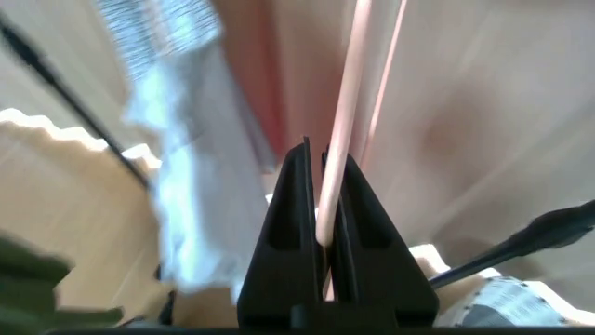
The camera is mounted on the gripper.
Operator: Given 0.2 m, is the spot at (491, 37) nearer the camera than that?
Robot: No.
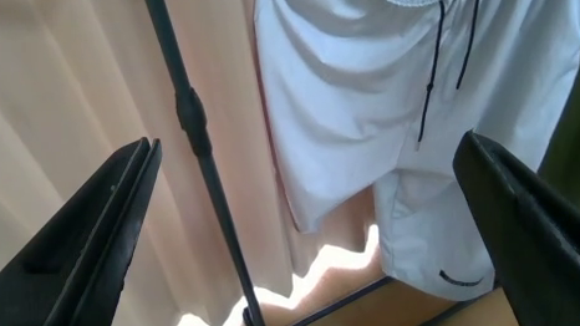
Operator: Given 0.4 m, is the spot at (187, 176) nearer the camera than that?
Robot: No.
